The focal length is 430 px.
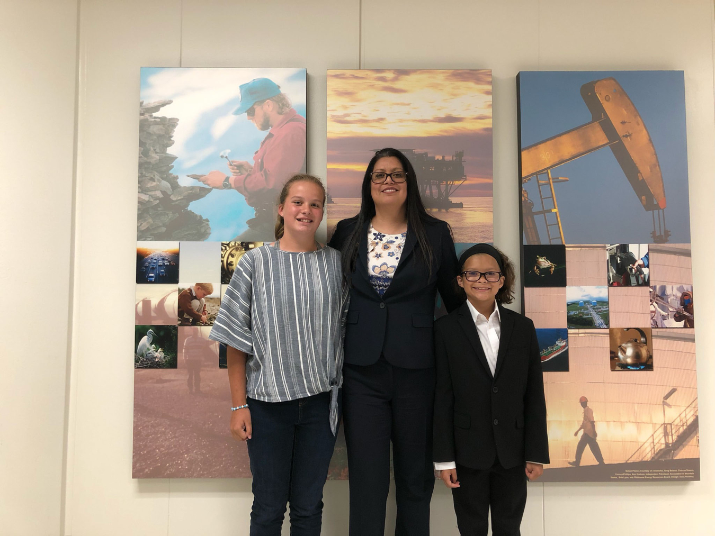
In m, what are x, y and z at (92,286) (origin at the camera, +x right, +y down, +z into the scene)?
(-1.40, 0.10, 2.26)

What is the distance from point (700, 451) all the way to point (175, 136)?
320 cm

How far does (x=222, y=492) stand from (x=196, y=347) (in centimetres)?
76

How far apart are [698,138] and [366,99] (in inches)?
70.3

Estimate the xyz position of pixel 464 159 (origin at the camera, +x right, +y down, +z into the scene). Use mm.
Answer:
(552, -564, 2205)

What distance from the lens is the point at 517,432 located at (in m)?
1.66

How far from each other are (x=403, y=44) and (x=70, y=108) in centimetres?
180

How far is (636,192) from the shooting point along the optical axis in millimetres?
2215

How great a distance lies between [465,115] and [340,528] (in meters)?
2.21

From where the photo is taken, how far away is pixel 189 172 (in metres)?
2.22

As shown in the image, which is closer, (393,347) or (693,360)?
(393,347)

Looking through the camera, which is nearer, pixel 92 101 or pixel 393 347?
pixel 393 347

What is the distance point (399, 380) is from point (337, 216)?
90 centimetres

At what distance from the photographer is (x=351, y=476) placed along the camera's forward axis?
1765mm

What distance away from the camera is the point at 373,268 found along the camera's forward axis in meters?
1.81

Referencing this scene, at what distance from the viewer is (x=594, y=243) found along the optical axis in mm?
2207

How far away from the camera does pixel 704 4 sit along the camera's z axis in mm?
2297

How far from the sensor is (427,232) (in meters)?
1.89

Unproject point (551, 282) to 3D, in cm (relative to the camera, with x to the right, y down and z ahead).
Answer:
(100, 8, 219)

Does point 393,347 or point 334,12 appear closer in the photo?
point 393,347

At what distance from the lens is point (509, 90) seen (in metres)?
2.28
